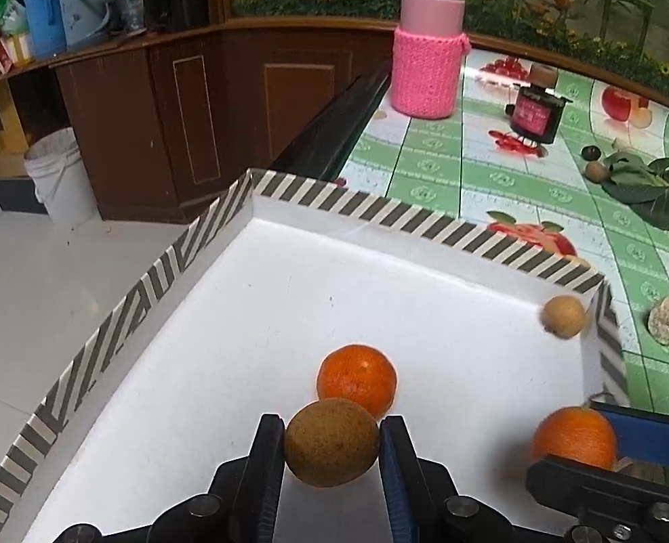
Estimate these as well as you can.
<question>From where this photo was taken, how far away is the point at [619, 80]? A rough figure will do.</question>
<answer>0.99m or so.</answer>
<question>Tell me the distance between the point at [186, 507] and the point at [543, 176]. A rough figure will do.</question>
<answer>They're about 0.41m apart.</answer>
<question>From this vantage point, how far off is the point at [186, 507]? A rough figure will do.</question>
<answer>I'd estimate 0.07m.</answer>
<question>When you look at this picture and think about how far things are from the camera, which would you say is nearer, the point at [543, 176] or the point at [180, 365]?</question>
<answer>The point at [180, 365] is nearer the lens.</answer>
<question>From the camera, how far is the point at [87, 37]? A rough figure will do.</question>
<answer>Roughly 1.05m.</answer>
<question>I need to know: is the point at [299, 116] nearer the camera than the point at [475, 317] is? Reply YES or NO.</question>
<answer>NO.</answer>
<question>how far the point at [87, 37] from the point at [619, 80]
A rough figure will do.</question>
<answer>Somewhere around 1.69m.</answer>
